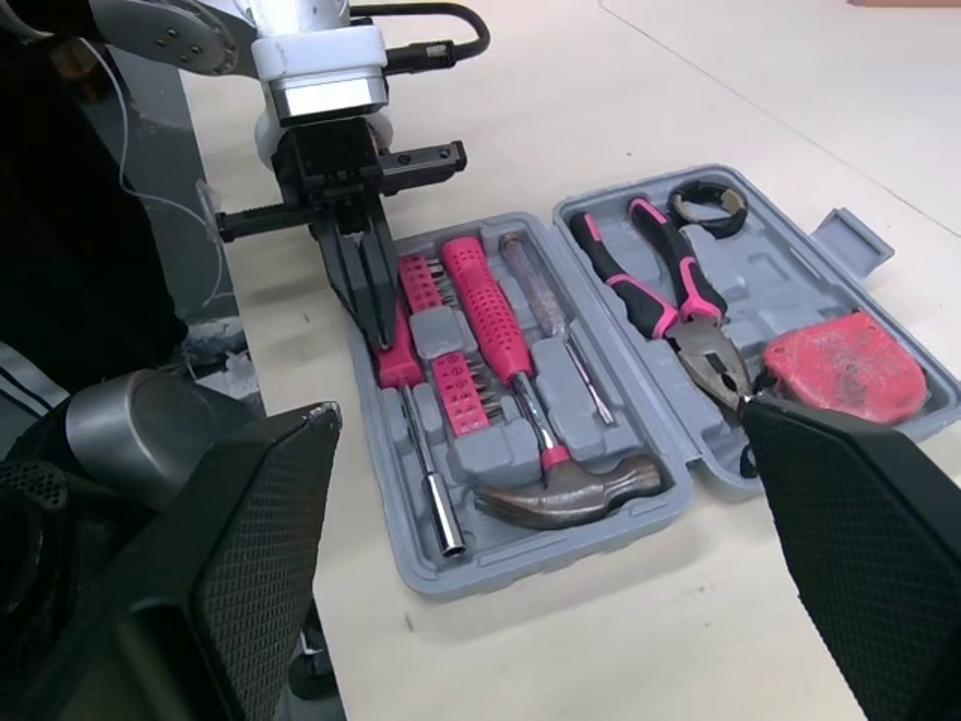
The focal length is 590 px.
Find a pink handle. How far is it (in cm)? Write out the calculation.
Pixel: (488, 311)
Edge pixels: (468, 317), (506, 300)
Size in the image = sqrt((506 - 468)**2 + (317 - 300)**2) = 42 px
Physical size ~ 2.2 cm
Distance from the camera = focal length * physical size / size in the image = 590 * 2.2 / 42 = 30.9 cm
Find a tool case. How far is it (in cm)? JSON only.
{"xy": [786, 278], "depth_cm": 31.0}
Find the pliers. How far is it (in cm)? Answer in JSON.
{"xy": [688, 326], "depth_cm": 29.1}
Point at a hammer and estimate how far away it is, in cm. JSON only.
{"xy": [572, 496], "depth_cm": 23.7}
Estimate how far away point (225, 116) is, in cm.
48.9
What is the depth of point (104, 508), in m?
0.32
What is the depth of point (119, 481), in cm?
36.5
